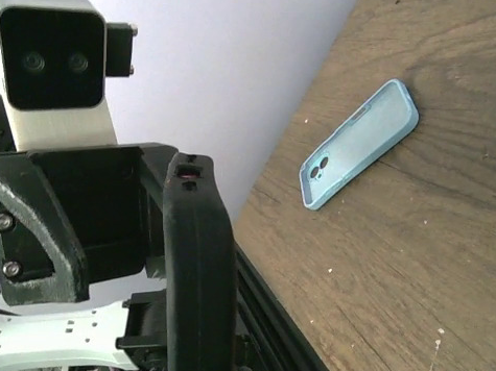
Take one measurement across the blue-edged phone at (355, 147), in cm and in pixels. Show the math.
True size: about 15.3 cm
Opposite edges: (303, 197), (410, 96)
Size in pixels = sqrt((410 - 303)^2 + (197 - 96)^2) = 147 px
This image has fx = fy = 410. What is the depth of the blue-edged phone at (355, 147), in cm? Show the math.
Distance from the camera = focal length * true size / size in pixels = 410 * 15.3 / 147 = 42.7 cm
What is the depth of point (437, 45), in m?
0.393
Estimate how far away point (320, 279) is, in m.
0.425
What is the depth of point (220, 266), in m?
0.072
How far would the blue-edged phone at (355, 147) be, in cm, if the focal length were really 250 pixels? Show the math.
Distance from the camera = focal length * true size / size in pixels = 250 * 15.3 / 147 = 26.0 cm
